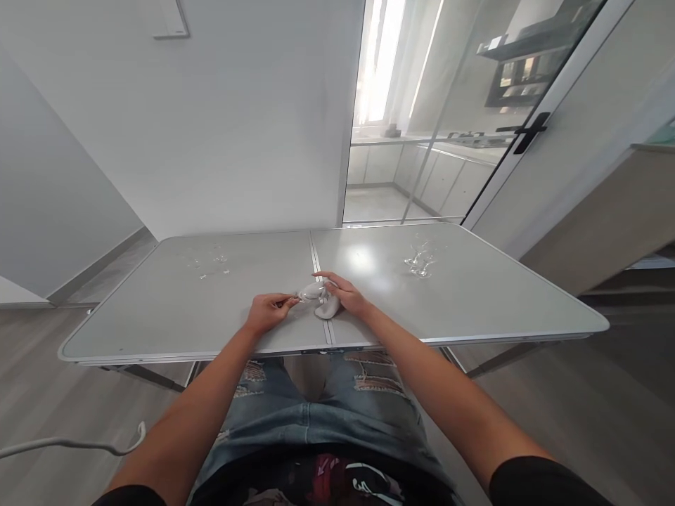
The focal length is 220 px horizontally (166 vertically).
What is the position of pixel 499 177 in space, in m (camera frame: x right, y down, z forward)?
(0.724, -0.456, 1.141)

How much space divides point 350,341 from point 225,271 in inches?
17.35

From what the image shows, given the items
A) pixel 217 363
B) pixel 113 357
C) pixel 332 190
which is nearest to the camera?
pixel 217 363

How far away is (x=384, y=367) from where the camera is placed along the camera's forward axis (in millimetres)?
512

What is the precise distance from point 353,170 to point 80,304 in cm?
321.9

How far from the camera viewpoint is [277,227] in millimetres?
655

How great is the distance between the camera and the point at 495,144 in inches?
80.36

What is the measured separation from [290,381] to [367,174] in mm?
3088

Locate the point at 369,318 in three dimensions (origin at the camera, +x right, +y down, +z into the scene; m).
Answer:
(0.063, 0.180, 0.471)

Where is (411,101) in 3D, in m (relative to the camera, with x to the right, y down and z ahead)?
(0.771, -2.160, 2.524)

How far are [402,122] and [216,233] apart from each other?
2885 millimetres

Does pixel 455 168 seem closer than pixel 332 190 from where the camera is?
No

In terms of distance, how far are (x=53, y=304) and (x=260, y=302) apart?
208.8cm

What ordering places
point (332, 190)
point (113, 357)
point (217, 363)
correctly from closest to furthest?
point (217, 363)
point (113, 357)
point (332, 190)

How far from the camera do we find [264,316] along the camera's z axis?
1.434 ft

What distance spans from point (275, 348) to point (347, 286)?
23.4 cm

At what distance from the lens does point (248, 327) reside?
421 millimetres

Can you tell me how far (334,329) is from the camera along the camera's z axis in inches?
19.67

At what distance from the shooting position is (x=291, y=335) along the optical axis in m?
0.475

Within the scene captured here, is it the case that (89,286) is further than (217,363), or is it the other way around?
(89,286)

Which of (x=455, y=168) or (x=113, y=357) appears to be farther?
(x=455, y=168)

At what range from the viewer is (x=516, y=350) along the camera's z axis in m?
0.743

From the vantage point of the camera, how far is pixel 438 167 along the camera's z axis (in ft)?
7.271
